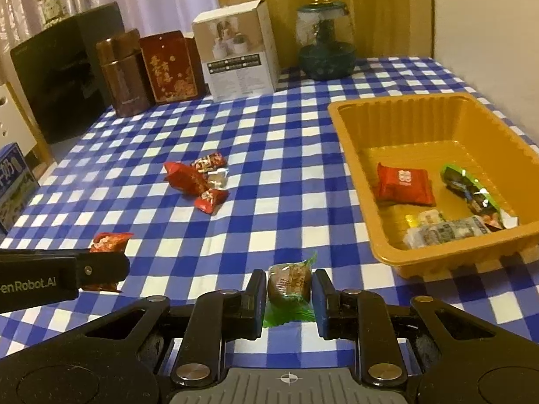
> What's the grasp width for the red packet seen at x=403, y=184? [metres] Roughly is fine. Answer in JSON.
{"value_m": 0.04}
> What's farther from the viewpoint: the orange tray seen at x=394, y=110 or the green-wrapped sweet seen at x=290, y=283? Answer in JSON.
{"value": "orange tray"}
